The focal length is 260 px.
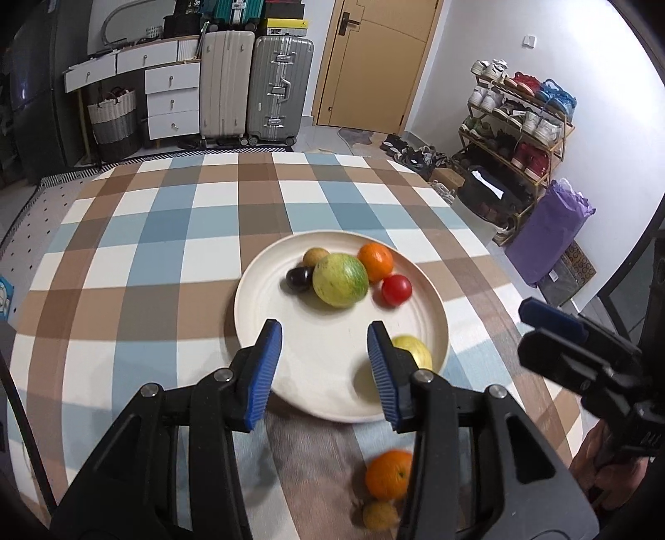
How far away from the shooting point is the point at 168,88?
1.118 m

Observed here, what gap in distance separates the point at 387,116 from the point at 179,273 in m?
3.162

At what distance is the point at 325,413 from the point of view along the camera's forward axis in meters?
0.170

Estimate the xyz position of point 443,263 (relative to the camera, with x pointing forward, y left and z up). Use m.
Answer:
(0.383, -0.190, -0.004)

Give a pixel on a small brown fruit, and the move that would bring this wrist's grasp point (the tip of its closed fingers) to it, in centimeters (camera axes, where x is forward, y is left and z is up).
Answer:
(315, 256), offset (15.7, 1.1, 3.9)

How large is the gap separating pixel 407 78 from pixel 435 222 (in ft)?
9.507

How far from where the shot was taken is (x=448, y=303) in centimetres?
32.4

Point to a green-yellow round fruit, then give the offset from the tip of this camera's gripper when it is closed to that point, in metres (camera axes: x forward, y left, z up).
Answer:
(340, 279), offset (0.117, -0.014, 0.016)

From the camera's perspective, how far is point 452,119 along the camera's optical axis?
2205 millimetres

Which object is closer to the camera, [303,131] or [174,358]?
[174,358]

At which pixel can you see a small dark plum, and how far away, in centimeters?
(299,278), 27.3 centimeters

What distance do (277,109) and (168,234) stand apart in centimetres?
158.5

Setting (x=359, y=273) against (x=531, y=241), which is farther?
(x=531, y=241)

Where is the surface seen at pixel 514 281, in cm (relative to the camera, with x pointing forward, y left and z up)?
(125.6, -116.4, -12.6)

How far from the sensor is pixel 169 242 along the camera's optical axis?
11.85 inches

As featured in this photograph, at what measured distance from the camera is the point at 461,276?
37.0 centimetres

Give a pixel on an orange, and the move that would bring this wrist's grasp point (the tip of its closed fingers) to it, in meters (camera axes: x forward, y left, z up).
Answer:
[376,261], offset (0.165, -0.060, 0.034)

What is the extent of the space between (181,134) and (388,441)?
75.82 inches

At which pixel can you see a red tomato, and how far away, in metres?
(396, 289), 0.282 metres

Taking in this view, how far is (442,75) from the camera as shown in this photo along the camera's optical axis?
2.157 m

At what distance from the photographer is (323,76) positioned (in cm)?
215.5

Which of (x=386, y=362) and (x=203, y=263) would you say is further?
(x=203, y=263)
